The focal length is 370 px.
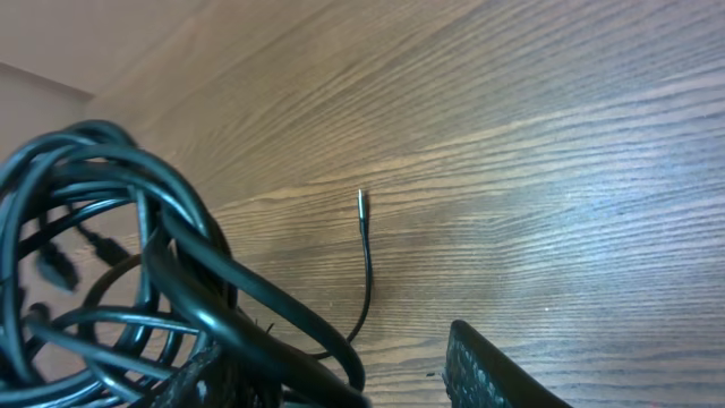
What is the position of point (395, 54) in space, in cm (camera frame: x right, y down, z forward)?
(3.7, -14.7, 36.7)

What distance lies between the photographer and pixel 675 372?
0.211m

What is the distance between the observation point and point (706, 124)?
220mm

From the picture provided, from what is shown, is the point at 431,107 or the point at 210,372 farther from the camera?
the point at 431,107

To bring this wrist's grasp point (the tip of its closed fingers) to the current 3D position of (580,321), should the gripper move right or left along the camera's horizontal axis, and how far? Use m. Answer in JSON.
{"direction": "right", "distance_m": 0.147}

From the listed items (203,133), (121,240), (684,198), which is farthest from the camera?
(121,240)

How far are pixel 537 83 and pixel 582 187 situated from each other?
0.289 feet

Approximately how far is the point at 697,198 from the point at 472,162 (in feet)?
0.462

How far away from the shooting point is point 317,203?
0.397 m

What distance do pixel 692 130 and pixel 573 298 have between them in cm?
12.6

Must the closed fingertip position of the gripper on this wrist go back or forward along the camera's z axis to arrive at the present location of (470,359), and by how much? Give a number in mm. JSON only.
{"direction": "back", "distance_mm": 20}

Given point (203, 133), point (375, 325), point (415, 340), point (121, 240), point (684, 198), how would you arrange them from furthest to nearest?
1. point (121, 240)
2. point (203, 133)
3. point (375, 325)
4. point (415, 340)
5. point (684, 198)

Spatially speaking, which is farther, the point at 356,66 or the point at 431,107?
the point at 356,66

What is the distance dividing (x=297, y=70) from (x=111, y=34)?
499 mm

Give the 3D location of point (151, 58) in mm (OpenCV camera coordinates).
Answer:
(-413, -285, 724)

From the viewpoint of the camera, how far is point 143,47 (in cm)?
73.7

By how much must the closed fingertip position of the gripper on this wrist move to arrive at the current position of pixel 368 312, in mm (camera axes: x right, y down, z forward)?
(9, 66, 244)

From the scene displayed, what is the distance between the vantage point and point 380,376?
322 mm

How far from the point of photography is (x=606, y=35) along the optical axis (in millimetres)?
259

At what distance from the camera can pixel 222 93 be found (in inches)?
21.48

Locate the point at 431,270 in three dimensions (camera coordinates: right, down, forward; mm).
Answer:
(60, 57, 309)

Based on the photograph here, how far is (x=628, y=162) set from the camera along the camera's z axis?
24.0 cm

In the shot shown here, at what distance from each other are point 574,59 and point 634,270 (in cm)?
15.4

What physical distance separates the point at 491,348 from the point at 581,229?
0.702ft

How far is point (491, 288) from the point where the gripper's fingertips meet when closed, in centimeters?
21.2

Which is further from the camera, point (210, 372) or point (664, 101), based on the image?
point (664, 101)

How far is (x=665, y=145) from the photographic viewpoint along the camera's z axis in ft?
0.753
